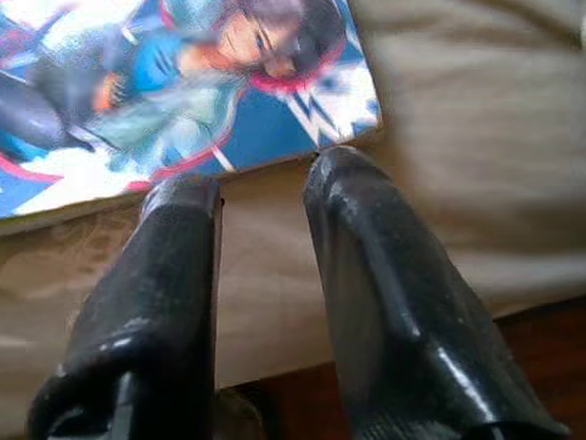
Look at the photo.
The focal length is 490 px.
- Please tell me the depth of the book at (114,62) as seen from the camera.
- About 8.0 inches.
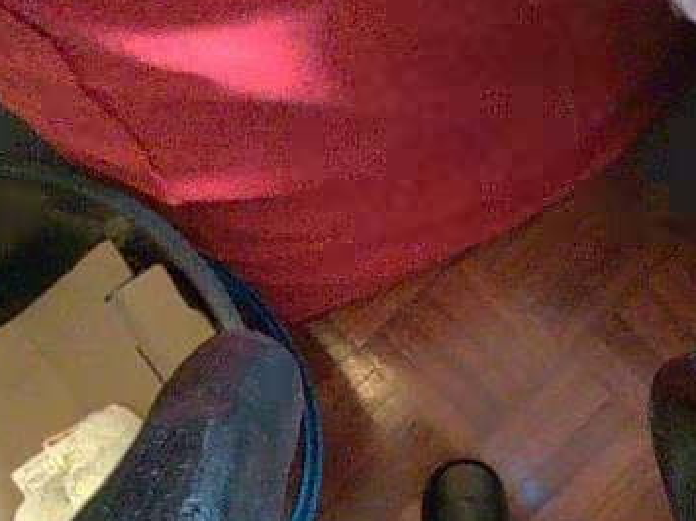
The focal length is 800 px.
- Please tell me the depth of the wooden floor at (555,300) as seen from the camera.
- About 25.6 inches.
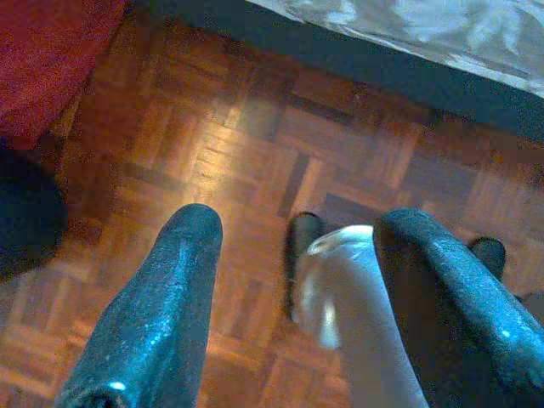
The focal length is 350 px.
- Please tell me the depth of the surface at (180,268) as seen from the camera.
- About 2.6 inches.
